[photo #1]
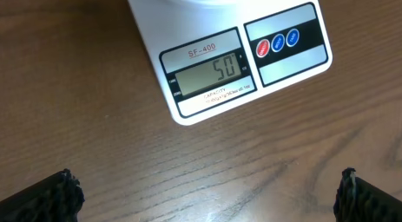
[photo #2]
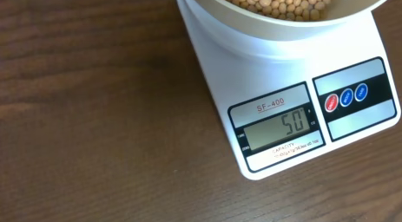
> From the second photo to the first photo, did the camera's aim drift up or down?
Down.
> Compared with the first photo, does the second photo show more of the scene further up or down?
Up.
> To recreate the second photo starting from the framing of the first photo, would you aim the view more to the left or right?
Left.
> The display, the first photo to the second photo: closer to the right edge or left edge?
Right edge.
